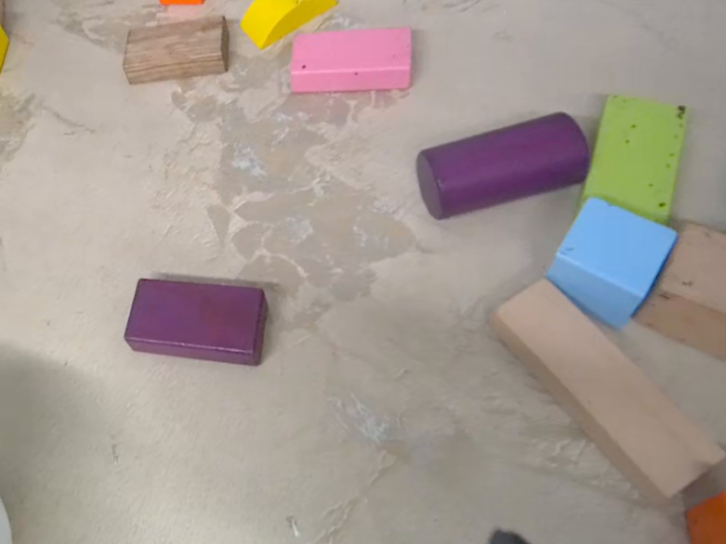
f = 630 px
By my estimate, pixel (64, 159) is 12.8 inches from the camera.
Measured from the camera, pixel (443, 38) is 14.0 inches away.
The depth of pixel (413, 376) is 10.8 inches.
Between pixel (626, 527) and pixel (522, 262), the nearer to the camera turns out to be pixel (626, 527).
